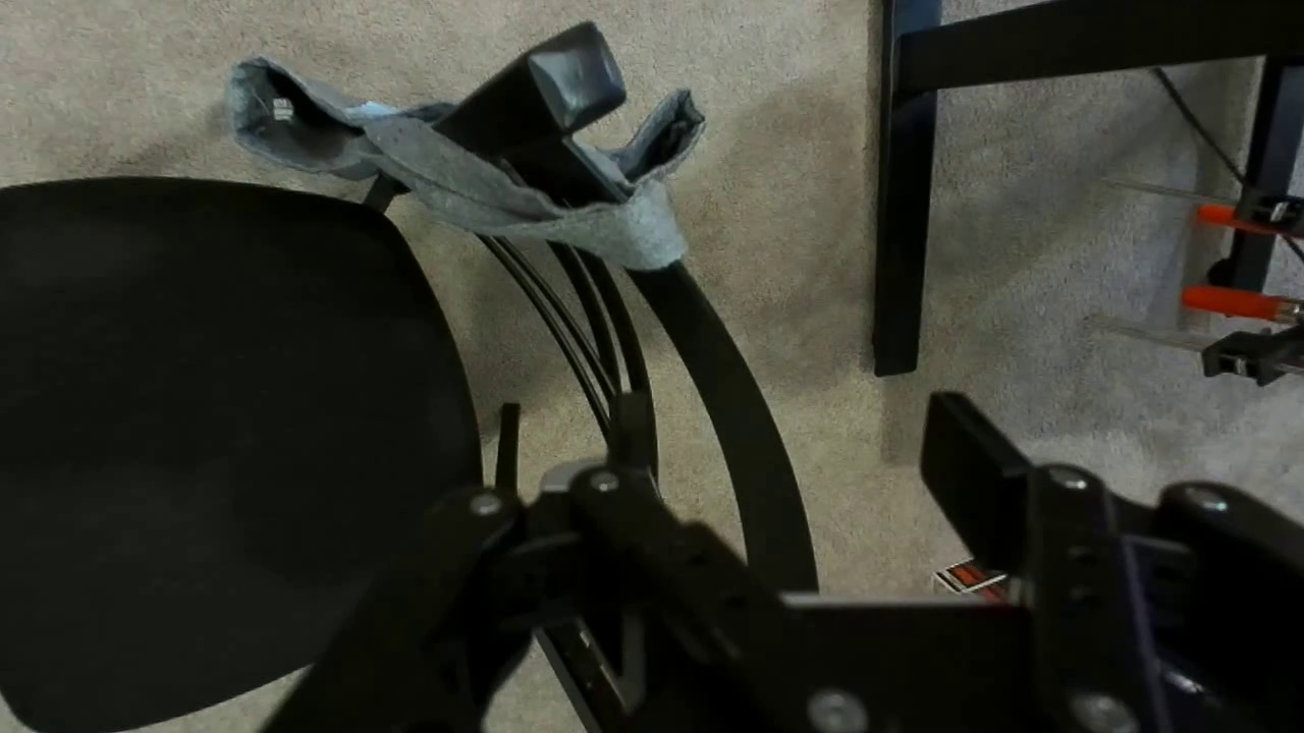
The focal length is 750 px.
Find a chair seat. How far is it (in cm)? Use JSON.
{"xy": [237, 415], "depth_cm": 60.1}
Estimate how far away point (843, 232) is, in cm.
124.6
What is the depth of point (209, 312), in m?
0.579
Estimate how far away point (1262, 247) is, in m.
1.406
